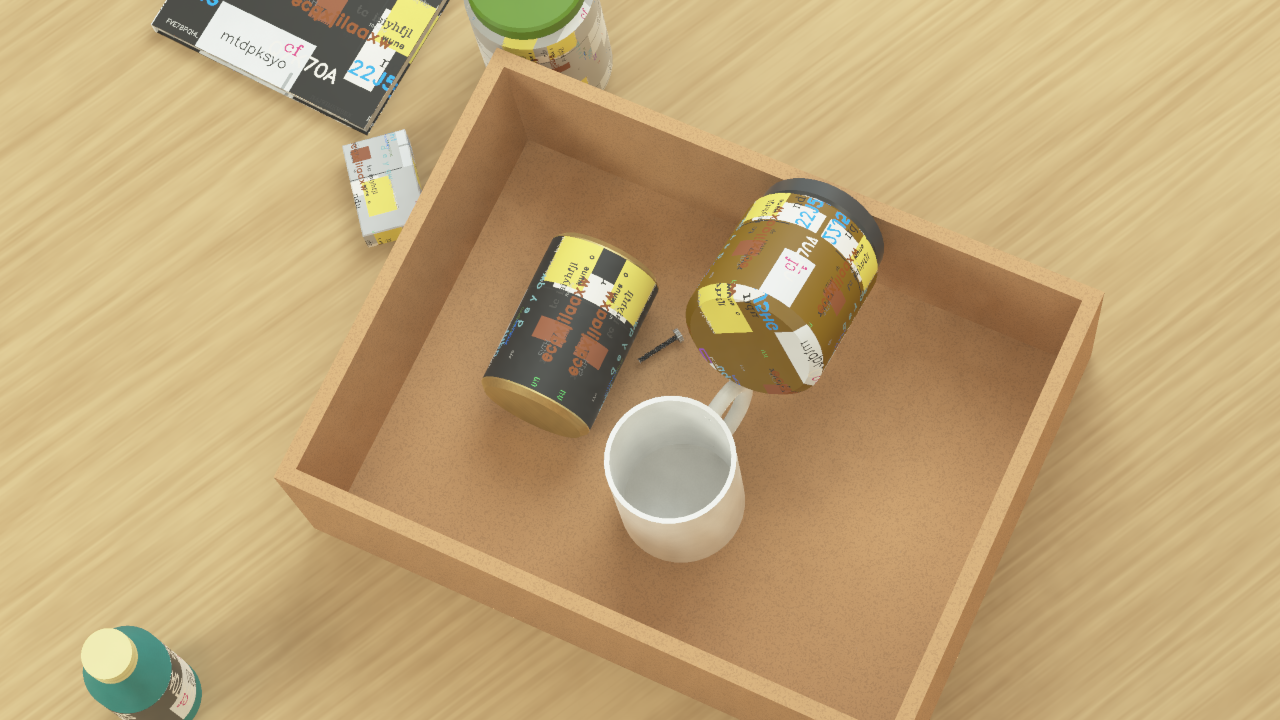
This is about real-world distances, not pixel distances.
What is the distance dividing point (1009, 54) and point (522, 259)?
34.4 cm

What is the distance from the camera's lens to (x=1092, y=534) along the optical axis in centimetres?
170.2

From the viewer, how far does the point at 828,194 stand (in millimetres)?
1640

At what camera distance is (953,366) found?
5.708ft

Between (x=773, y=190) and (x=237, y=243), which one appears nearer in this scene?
(x=773, y=190)

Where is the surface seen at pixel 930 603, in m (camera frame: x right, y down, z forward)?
(0.178, 0.149, 1.695)

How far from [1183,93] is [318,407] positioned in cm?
59.3

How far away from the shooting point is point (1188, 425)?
1718 mm

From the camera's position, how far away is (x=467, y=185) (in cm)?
172.9

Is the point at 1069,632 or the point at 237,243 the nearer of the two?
the point at 1069,632

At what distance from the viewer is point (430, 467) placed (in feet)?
5.741

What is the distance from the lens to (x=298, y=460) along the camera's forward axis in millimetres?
1636

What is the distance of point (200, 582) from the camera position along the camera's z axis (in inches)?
68.63

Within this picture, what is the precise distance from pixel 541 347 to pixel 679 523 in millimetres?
147

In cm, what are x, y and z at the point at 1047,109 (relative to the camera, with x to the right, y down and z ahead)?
(26.3, -16.2, 179.0)

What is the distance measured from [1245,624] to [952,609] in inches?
8.50
